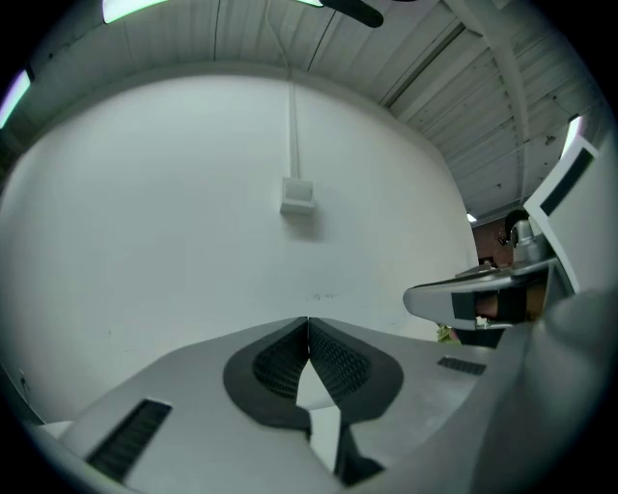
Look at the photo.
<question>Give the depth of the point at x=400, y=140 relative to the camera. Answer in inches. Roughly is fine. Answer in a sentence.</question>
<answer>The estimated depth of the point at x=400, y=140 from the camera is 31 inches.</answer>
<question>How far back from the lens is the point at x=435, y=206? Answer in inches. Roughly is fine. Answer in a sentence.</question>
<answer>Relative to the camera, the point at x=435, y=206 sits at a depth of 29 inches.</answer>
<question>What is the depth value of the point at x=285, y=121? Answer in inches. Roughly is fine. Answer in a sentence.</question>
<answer>Measured from the camera, the point at x=285, y=121 is 18 inches away.</answer>
<question>Along the viewing direction, how far away is the point at x=322, y=174? Answer in inches. Roughly is fine. Answer in a sentence.</question>
<answer>The camera sees the point at x=322, y=174 at a depth of 18 inches.</answer>
<question>Of the two, the point at x=277, y=232 and the point at x=251, y=314, which is closest to the camera? Answer in a sentence.</question>
<answer>Comparing the point at x=277, y=232 and the point at x=251, y=314, the smaller distance from the camera belongs to the point at x=251, y=314.</answer>
